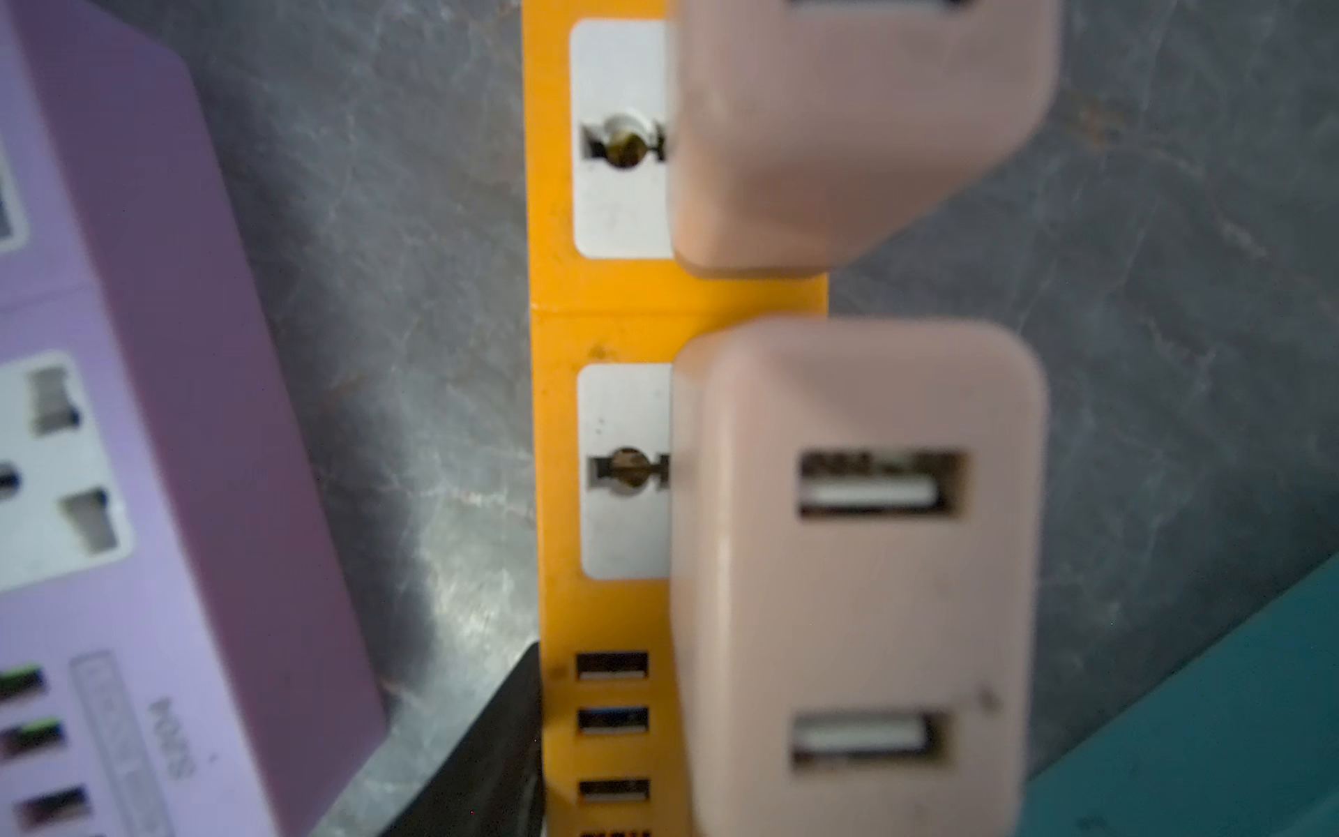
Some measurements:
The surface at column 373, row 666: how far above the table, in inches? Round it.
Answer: 0 inches.
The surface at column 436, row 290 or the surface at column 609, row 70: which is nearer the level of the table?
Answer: The surface at column 436, row 290.
